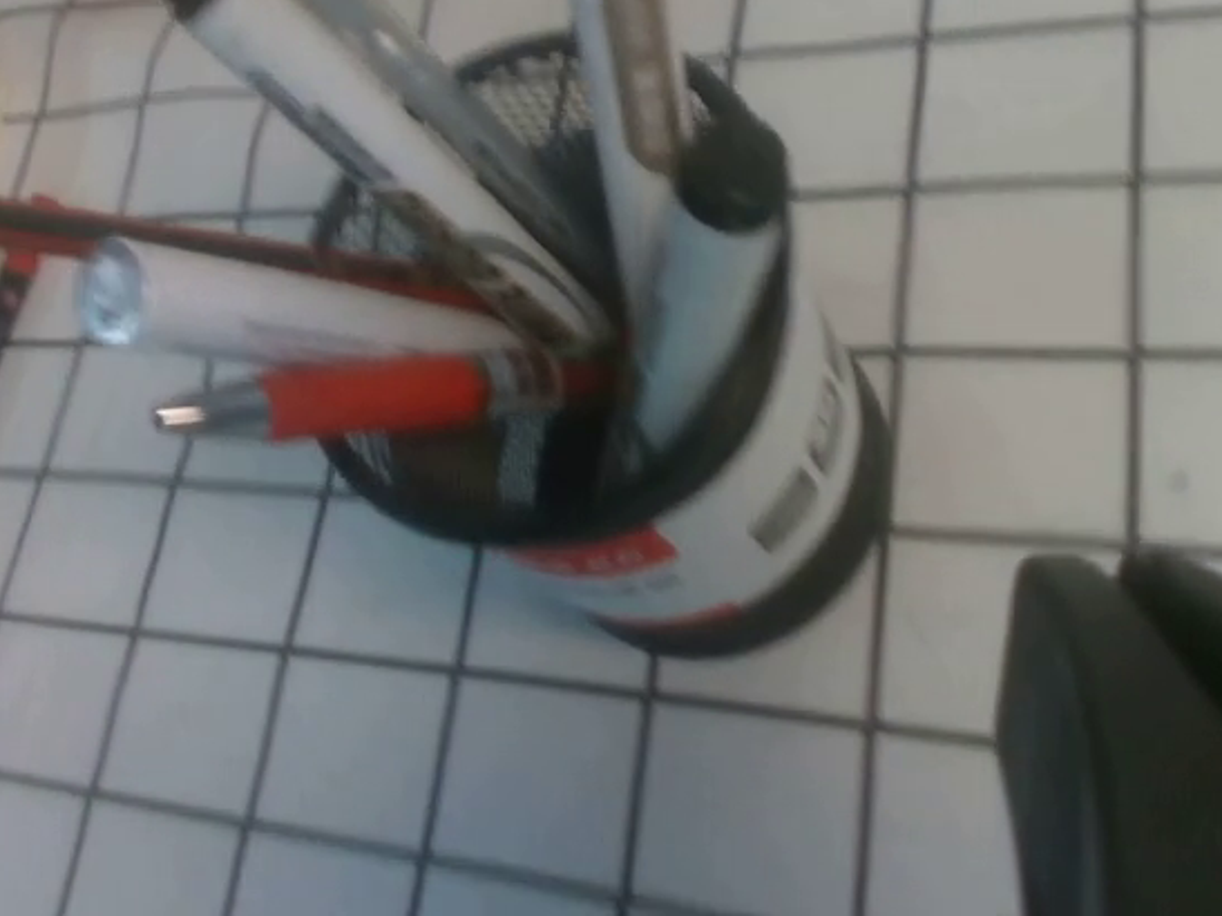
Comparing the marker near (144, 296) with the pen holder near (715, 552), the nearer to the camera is the marker.
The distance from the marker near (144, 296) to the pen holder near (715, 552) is 0.107 m.
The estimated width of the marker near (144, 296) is 0.014 m.
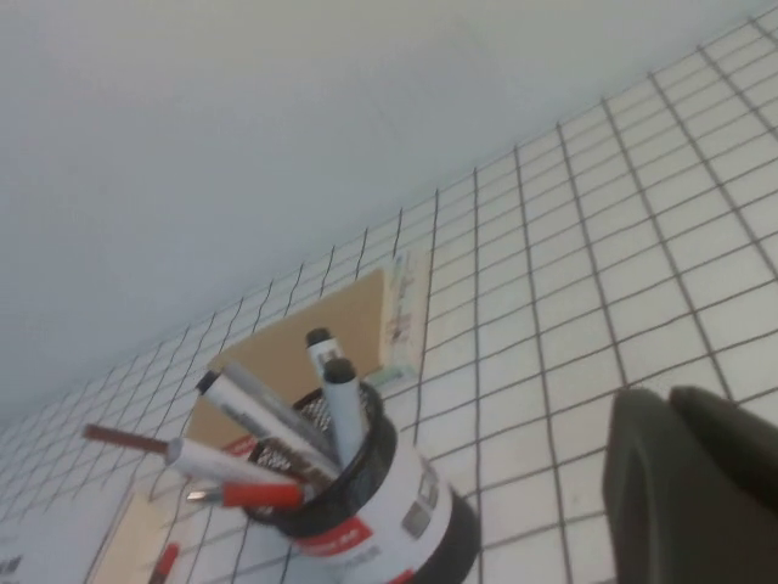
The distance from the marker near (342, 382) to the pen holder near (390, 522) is 0.078 m.
